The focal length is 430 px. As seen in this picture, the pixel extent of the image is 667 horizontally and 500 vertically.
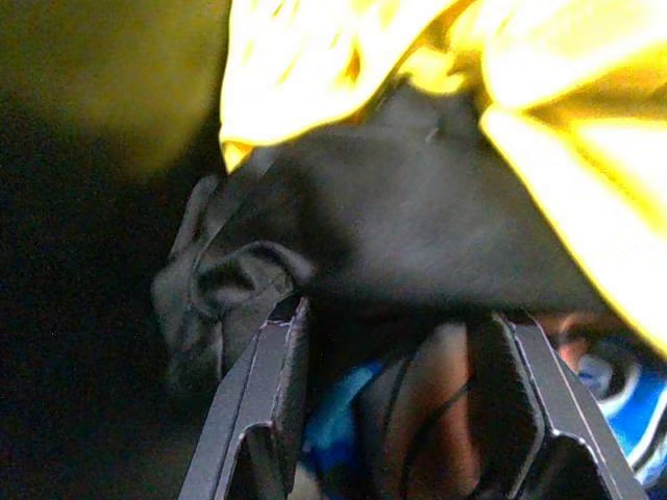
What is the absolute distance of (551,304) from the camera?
0.272ft

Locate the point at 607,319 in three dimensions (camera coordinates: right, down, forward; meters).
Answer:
(0.053, 0.013, 0.082)

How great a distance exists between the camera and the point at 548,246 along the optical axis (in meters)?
0.083

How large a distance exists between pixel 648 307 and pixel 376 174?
62 millimetres

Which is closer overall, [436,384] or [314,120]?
[436,384]

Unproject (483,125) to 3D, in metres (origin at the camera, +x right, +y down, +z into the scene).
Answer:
(0.035, -0.030, 0.100)

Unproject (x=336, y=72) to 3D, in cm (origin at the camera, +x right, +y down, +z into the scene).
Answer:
(0.0, -6.0, 13.9)

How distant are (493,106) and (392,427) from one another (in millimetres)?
86

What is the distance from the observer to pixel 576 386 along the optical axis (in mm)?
73

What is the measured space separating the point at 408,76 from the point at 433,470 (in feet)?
0.338

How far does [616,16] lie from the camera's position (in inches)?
3.12

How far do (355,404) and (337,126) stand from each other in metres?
0.074

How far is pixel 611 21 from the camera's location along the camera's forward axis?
80mm

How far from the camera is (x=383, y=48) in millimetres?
116

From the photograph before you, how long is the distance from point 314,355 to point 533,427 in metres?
0.051

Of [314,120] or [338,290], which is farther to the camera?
[314,120]

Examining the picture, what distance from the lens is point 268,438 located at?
7.0 centimetres

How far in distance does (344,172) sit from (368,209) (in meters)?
0.012

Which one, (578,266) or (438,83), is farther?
(438,83)

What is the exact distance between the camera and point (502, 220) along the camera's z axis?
3.41 inches

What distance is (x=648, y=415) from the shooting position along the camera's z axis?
9.4cm
